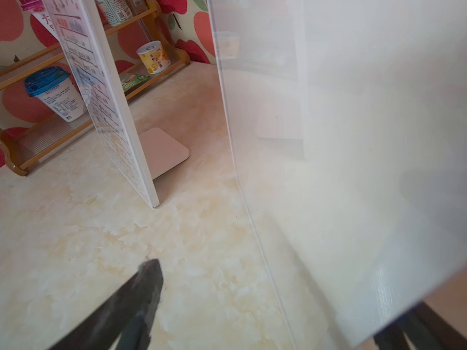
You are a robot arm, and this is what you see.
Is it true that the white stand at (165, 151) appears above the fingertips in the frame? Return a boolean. True
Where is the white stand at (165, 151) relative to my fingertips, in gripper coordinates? Left 7.4 in, then down 4.3 in, then forward 12.4 in
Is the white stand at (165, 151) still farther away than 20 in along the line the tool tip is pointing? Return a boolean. False
